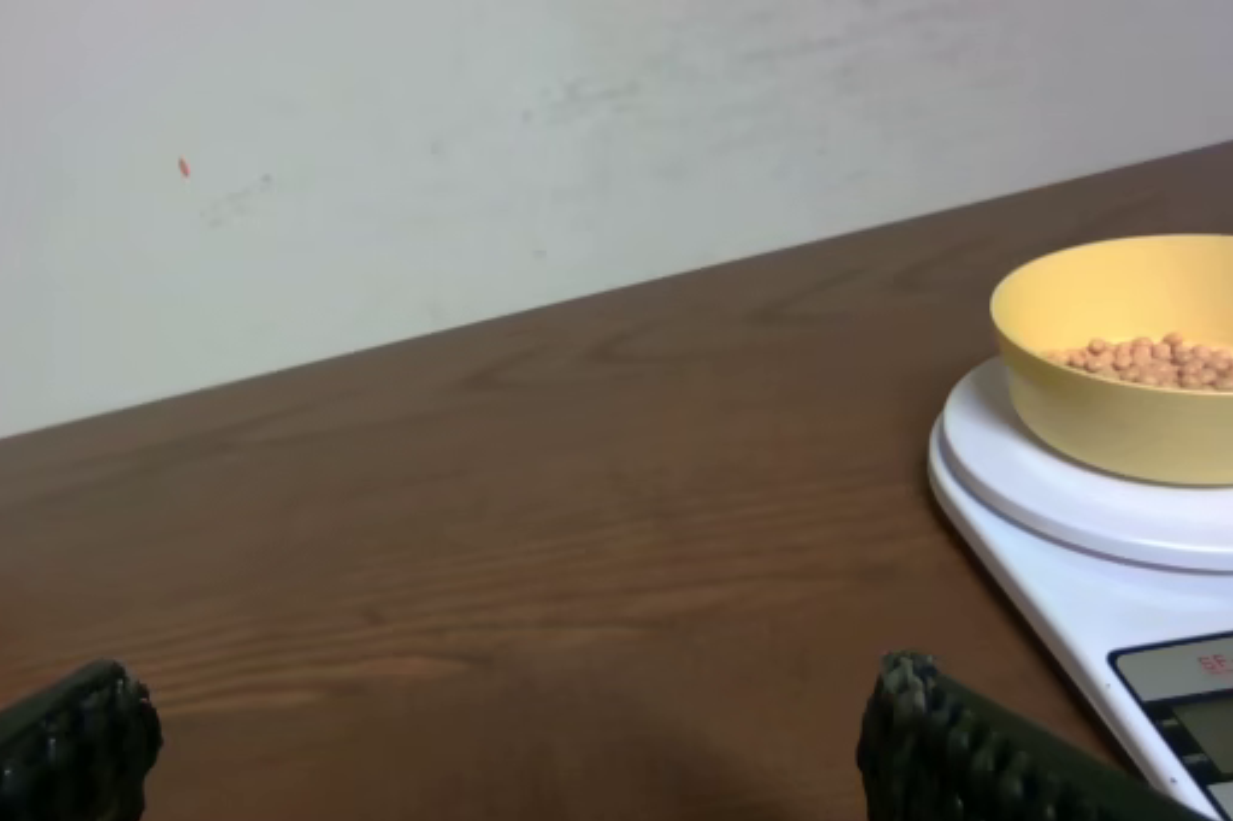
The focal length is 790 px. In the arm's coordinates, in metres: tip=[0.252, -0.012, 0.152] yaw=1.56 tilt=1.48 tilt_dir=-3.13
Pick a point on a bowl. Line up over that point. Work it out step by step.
Bowl: pixel (1190, 285)
Where the gripper would land: below the image
Offset right in the image ~ 0.255 m
Offset up in the image ~ 0.229 m
Image right, in the arm's axes = (cos(yaw), sin(yaw)) = (cos(1.56), sin(1.56)) = (0.011, 1.000)
Image up, in the arm's axes = (-sin(yaw), cos(yaw)) = (-1.000, 0.011)
Move = offset right * image right + offset up * image up = 0.255 * (0.011, 1.000) + 0.229 * (-1.000, 0.011) = (-0.226, 0.258) m
Goal = tip + move = (0.252, -0.012) + (-0.226, 0.258) = (0.026, 0.246) m
Distance to move = sqrt((-0.226)**2 + 0.258**2) = 0.343 m
Lined up before moving (within 0.02 m)? 0.343 >= 0.02, so no
